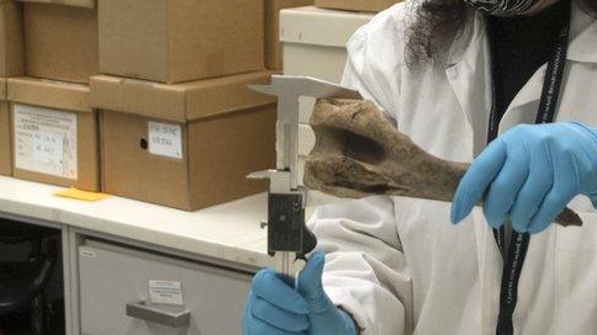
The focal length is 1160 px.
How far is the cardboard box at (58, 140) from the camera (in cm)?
255.5
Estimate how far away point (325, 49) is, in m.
2.234
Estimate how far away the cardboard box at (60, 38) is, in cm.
257.0
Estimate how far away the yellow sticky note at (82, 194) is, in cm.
247.3
